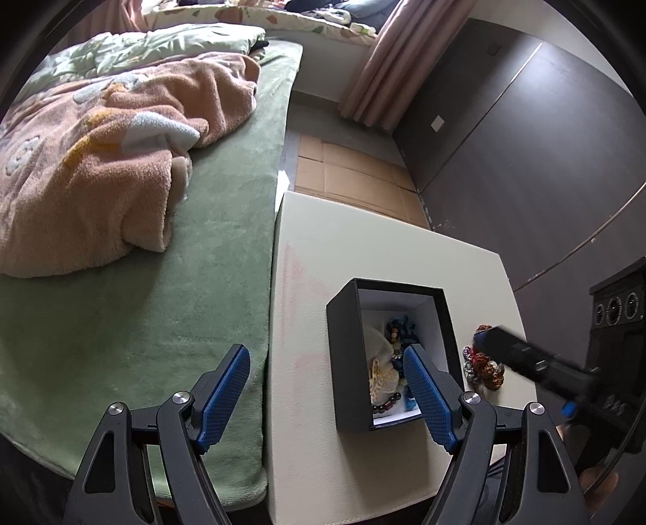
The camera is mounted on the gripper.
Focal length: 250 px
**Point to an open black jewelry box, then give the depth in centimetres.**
(348, 343), 19 centimetres

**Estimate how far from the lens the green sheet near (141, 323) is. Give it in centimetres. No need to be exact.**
~17 centimetres.

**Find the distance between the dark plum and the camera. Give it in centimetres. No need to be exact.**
The camera can't see the dark plum from here.

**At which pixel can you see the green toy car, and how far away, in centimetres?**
The camera can't see the green toy car from here.

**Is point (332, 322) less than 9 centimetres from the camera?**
No.

